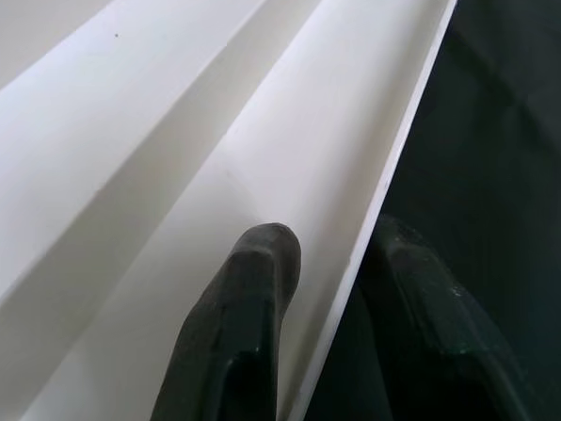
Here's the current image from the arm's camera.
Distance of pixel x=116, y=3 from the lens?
About 17.3 centimeters
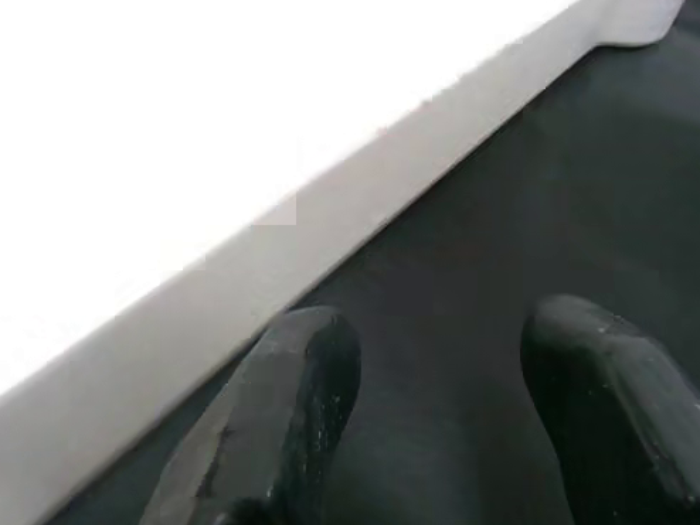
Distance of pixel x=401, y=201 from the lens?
About 15.3 centimeters
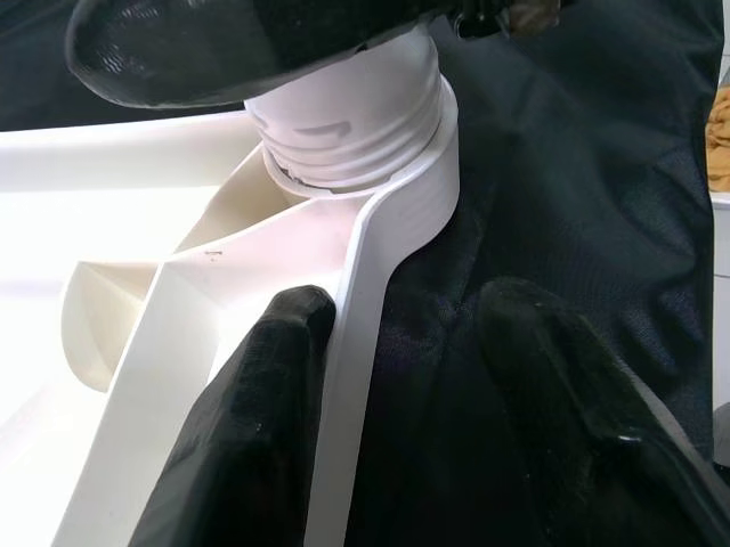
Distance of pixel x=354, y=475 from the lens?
About 10.5 centimeters
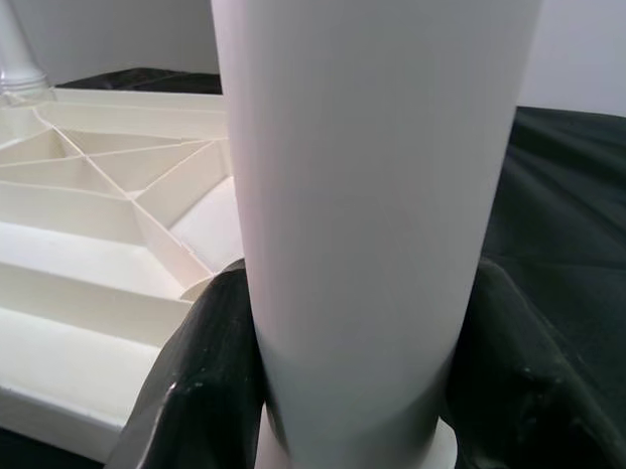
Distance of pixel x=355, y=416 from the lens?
About 6.3 centimeters
